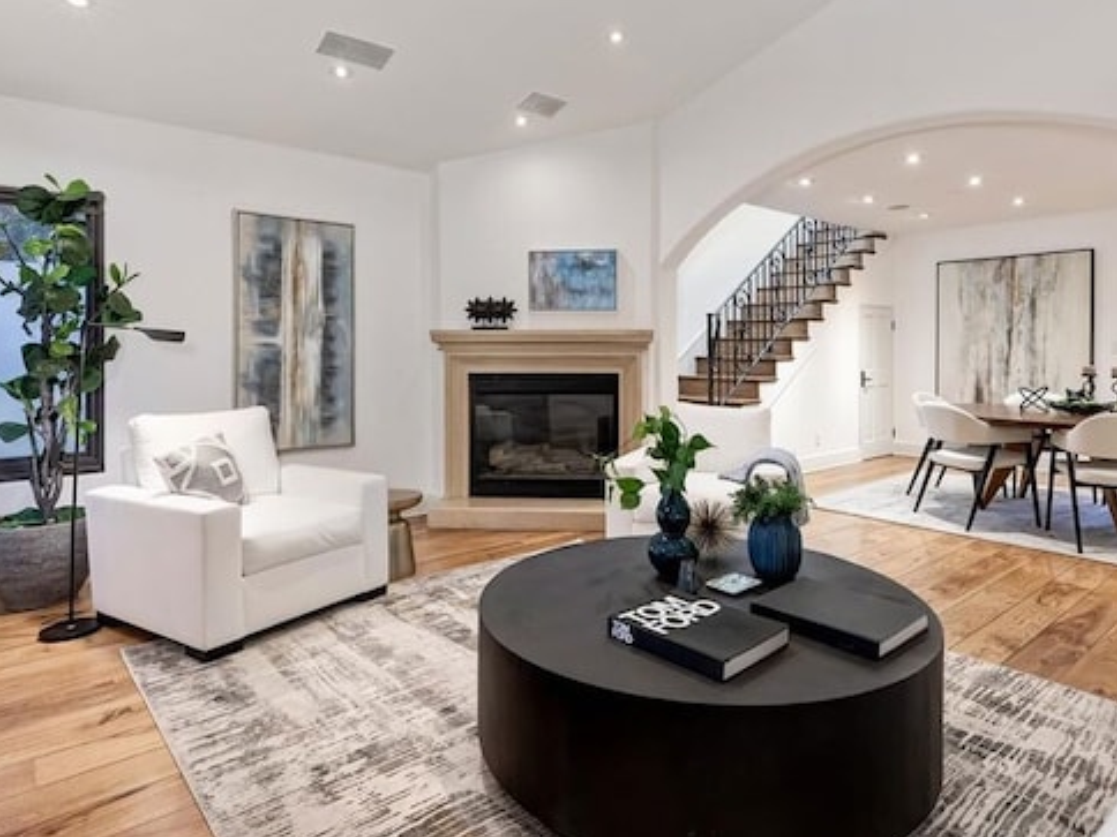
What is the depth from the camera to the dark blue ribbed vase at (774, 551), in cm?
234.8
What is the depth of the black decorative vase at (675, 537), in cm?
243.9
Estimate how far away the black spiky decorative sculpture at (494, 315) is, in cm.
546.5
